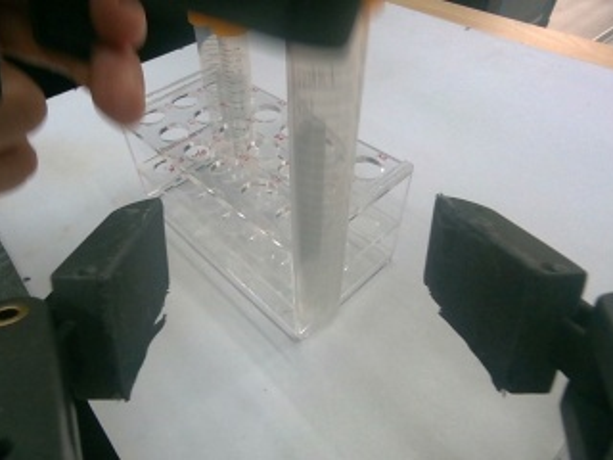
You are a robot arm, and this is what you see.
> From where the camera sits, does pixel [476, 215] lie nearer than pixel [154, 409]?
Yep.
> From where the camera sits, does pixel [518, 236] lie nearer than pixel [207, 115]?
Yep.
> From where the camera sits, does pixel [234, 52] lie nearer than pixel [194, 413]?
Nope.
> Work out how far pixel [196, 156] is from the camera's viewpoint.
0.214 meters.
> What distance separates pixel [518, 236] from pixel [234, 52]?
0.185 meters.
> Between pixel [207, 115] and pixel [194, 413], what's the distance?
0.161 meters.
